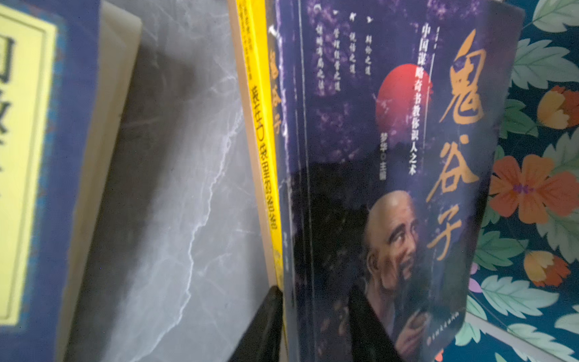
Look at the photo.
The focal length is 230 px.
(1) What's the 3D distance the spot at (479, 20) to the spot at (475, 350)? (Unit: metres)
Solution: Roughly 0.385 m.
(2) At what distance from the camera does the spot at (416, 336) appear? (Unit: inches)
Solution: About 5.5 in from the camera.
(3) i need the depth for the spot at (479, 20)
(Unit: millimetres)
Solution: Looks like 102 mm.
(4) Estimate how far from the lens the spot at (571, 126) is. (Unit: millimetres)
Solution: 188 mm, roughly.
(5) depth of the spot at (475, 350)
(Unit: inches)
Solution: Depth: 11.7 in.
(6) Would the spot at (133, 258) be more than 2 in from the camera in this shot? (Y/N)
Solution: Y.
